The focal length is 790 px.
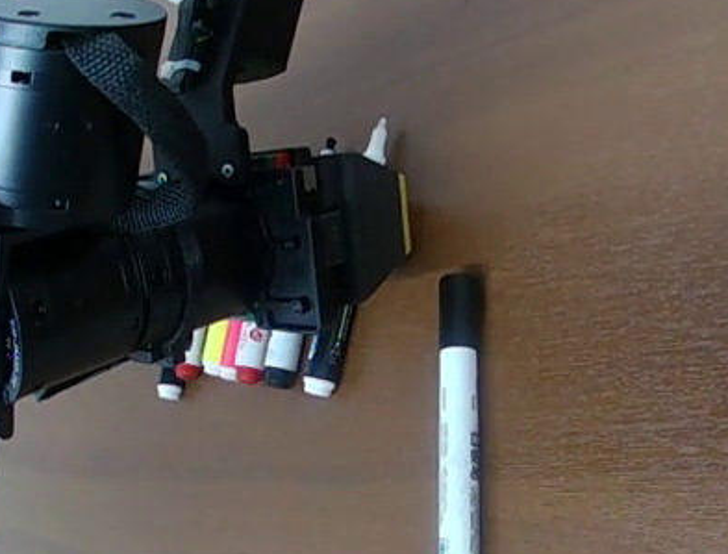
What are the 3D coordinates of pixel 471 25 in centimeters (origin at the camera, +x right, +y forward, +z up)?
(5.1, 37.2, 12.7)

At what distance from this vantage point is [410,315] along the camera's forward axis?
0.34m

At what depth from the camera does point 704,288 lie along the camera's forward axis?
247 mm

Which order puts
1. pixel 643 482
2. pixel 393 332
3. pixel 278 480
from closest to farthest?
pixel 643 482 < pixel 393 332 < pixel 278 480

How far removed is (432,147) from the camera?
364 mm

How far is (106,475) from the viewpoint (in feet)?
1.67

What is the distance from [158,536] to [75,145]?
1.010 ft

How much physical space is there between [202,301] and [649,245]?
0.16 metres

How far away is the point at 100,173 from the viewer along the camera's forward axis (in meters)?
0.21

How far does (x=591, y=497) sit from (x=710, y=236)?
10.0cm

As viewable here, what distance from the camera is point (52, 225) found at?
8.02 inches

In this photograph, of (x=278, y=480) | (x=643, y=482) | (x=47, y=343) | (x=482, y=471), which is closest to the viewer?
(x=47, y=343)

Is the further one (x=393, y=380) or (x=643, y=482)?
(x=393, y=380)

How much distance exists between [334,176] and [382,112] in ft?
0.38

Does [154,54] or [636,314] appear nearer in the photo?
[154,54]

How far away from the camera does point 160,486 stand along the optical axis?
0.45 m

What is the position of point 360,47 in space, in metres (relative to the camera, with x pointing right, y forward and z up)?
(-0.003, 0.433, 0.132)

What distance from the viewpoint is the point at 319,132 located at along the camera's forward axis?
1.427ft

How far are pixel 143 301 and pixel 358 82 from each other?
222 millimetres

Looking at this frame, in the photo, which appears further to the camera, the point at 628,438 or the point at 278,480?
the point at 278,480

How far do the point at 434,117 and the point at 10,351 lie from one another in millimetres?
228

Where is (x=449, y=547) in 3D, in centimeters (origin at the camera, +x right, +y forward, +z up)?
(3.1, 27.3, -9.8)

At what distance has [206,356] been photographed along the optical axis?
1.397ft
